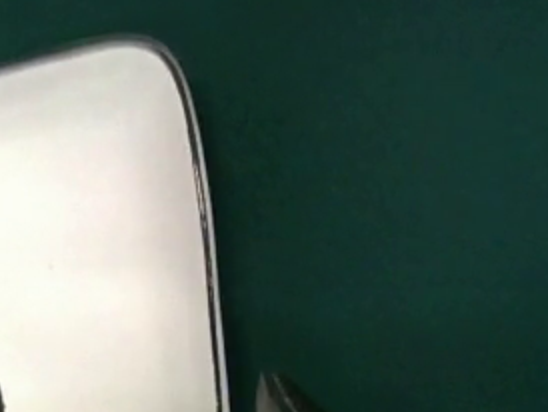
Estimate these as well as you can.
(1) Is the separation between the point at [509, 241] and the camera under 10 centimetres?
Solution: No
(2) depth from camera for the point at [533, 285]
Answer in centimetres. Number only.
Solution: 23.7
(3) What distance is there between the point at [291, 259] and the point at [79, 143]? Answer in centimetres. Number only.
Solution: 8.8
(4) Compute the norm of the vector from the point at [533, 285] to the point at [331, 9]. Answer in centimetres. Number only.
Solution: 10.6
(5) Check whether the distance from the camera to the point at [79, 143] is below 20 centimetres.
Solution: No
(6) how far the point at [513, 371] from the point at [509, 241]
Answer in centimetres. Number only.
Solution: 3.8
